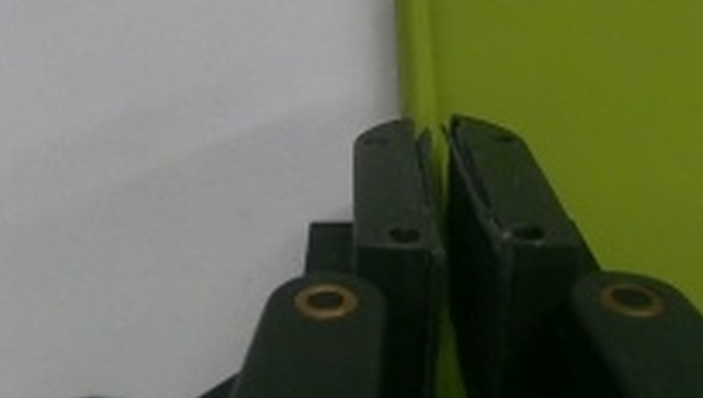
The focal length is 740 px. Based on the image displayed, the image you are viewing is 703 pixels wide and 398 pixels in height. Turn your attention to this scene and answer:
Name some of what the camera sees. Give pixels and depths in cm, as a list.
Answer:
- green case [656, 90]: 10.7 cm

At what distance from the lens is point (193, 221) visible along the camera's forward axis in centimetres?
11.6

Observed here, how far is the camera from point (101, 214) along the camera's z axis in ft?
0.378

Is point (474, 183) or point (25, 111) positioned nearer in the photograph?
point (474, 183)

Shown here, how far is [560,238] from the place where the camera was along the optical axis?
0.071m

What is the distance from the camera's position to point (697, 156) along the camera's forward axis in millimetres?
103

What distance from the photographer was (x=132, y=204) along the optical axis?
116 millimetres

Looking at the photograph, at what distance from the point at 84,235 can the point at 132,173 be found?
0.012 metres

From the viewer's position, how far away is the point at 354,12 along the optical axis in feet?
0.422

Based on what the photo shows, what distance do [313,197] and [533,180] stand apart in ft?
0.149

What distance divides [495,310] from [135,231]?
63mm

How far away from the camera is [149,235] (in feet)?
0.376

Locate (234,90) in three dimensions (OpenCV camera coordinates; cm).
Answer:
(-1.9, -1.8, 12.3)

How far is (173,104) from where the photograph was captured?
12.2cm

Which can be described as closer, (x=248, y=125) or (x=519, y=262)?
(x=519, y=262)

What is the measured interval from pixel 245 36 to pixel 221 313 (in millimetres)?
47

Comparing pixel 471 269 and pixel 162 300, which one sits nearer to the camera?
pixel 471 269

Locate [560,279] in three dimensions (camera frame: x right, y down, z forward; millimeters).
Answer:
(20, 8, 72)
